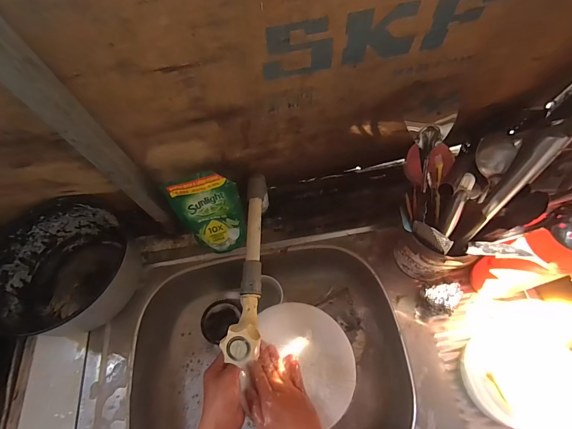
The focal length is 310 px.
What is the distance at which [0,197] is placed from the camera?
1.796 ft

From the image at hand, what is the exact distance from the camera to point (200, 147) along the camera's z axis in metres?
0.502

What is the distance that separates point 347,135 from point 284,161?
0.123 metres

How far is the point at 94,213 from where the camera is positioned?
0.609 m

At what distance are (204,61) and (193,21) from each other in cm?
4.8

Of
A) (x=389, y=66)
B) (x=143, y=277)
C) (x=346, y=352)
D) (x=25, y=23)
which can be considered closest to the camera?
(x=25, y=23)

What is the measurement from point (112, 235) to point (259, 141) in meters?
0.391

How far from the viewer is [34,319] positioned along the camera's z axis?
1.820 ft

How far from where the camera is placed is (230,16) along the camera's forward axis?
12.45 inches

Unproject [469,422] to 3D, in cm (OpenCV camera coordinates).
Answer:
(28.2, 32.0, 47.9)

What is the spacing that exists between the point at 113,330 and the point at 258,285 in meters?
0.302

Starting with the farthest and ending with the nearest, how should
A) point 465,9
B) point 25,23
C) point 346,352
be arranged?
point 346,352 > point 465,9 > point 25,23

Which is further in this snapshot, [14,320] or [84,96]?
[14,320]

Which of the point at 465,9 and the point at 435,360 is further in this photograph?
the point at 435,360

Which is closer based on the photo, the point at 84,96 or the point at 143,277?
the point at 84,96

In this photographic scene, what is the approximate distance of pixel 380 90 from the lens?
46.1 centimetres

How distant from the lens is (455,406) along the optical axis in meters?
0.492

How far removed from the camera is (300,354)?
0.526 m

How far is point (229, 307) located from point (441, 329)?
0.389 m

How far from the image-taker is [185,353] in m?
0.639

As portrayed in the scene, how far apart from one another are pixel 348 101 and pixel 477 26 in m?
0.179

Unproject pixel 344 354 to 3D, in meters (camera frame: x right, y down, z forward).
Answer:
(0.098, 0.233, 0.519)

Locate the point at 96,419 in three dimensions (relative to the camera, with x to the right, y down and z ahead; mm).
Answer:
(-304, 330, 502)
